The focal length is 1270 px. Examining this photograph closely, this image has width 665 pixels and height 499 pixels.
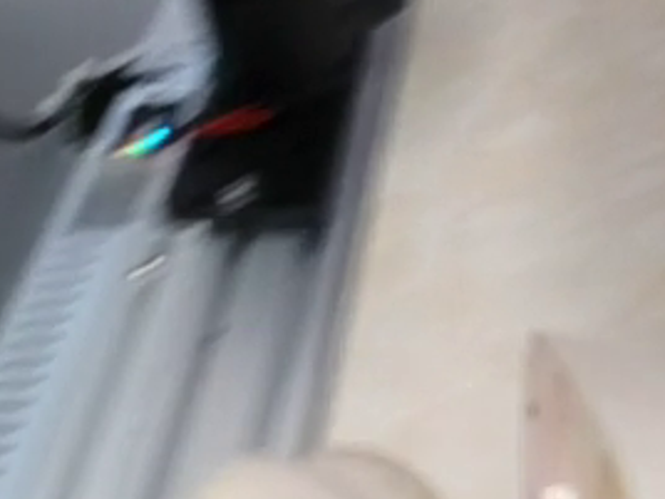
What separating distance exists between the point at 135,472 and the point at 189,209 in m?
0.13

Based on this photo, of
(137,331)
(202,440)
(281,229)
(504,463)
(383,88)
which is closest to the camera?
(504,463)

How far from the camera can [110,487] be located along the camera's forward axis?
1.336 ft

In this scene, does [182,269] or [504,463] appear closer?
[504,463]

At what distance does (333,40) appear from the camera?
0.54 metres

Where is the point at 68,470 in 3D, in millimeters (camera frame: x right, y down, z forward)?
(-88, 74, 416)

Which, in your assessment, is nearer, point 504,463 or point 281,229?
point 504,463

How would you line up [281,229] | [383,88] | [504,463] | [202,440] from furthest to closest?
[383,88], [281,229], [202,440], [504,463]

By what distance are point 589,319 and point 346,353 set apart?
8.5 centimetres

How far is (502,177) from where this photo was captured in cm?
50.3

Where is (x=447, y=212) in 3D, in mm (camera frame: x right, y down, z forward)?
(45, -14, 492)

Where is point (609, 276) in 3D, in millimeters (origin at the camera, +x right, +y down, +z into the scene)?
(99, 10, 447)

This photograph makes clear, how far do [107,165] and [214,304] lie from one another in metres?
0.12

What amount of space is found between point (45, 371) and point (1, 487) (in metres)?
0.06

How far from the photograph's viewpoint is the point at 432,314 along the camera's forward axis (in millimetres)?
449

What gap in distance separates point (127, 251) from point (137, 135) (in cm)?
8.9

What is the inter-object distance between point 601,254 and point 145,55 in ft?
0.91

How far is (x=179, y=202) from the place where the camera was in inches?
19.95

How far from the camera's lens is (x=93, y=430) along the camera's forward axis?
429mm

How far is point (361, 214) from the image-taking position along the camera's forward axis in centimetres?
50.0

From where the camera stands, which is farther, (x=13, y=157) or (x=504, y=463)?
(x=13, y=157)

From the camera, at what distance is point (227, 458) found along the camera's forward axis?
1.348 ft

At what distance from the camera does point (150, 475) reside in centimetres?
41.0
